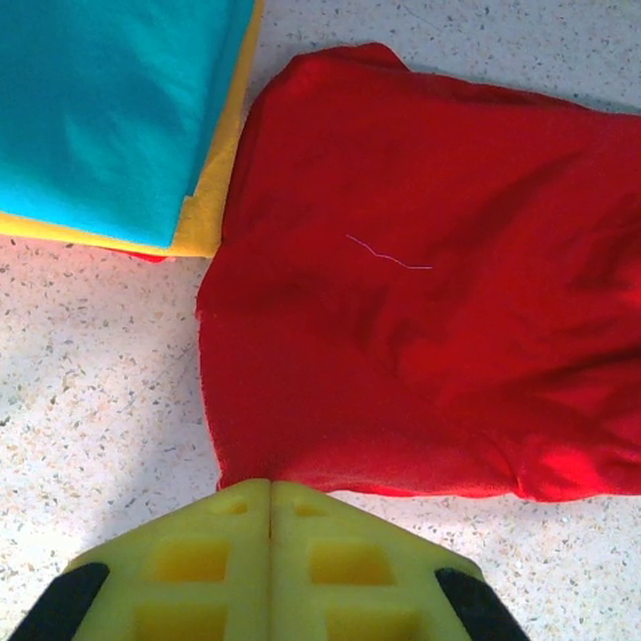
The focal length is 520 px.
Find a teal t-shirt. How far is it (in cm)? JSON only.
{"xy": [63, 112], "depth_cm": 19.6}
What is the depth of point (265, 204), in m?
0.272
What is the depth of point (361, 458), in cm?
24.4
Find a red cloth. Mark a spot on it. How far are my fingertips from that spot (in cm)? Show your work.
Where the fingertips would meet: pixel (270, 510), depth ≈ 9.3 cm
Red cloth: pixel (520, 366), depth ≈ 29.5 cm
Forward = object depth - fingertip depth = 29.5 - 9.3 = 20.2 cm
Right of the fingertips ≈ 14.5 cm
Down from the fingertips ≈ -0.8 cm
Distance = √(forward² + right² + down²) = √(20.2² + 14.5² + (-0.8)²) = 24.9 cm
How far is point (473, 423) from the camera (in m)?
0.283
